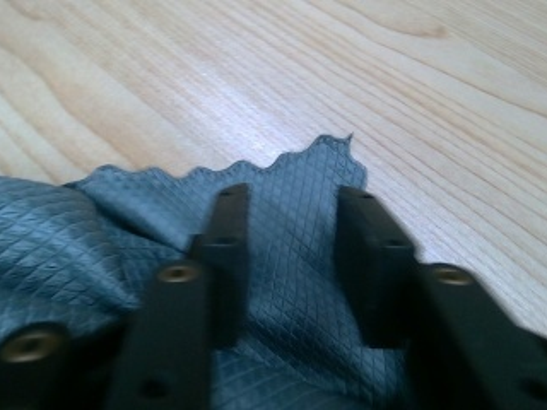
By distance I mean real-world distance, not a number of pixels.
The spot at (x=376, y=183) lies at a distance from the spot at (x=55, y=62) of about twelve centimetres.
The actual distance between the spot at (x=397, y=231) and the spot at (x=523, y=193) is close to seven centimetres.
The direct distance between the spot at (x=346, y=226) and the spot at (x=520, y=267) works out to six centimetres.
